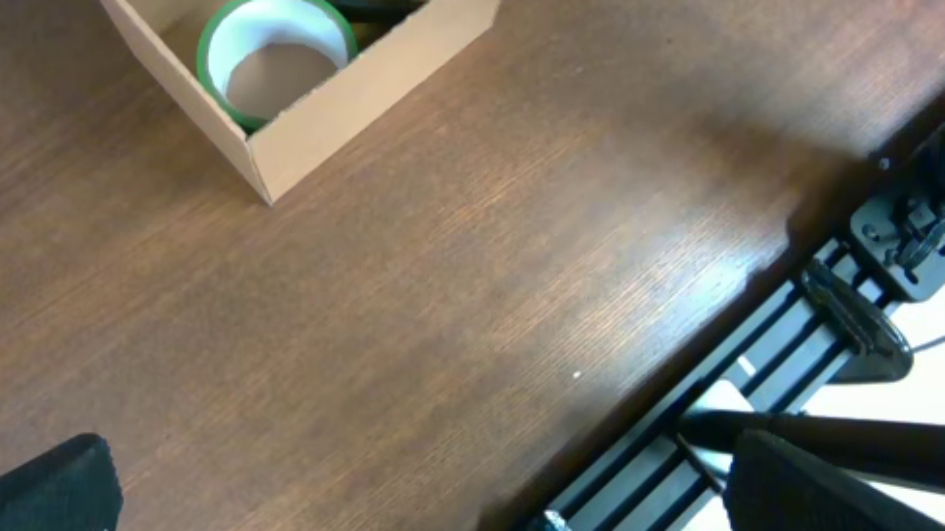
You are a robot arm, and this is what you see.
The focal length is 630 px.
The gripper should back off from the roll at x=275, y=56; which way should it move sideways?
Right.

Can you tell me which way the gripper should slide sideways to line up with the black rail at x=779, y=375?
Right.

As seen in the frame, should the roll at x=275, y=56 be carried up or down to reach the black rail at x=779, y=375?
Down.

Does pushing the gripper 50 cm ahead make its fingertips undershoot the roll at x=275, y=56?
No.

